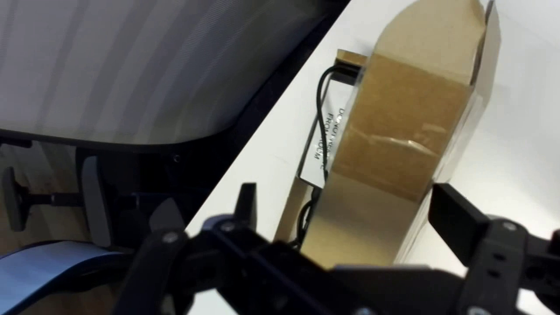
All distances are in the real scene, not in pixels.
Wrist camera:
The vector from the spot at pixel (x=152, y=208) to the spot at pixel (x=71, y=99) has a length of 511 mm.
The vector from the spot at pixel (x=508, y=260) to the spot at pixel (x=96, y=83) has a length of 530 mm.
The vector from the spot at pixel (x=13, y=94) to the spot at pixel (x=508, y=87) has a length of 582 mm.
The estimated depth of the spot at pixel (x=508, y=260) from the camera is 90 mm.
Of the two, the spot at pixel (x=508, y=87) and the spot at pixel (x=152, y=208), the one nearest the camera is the spot at pixel (x=508, y=87).
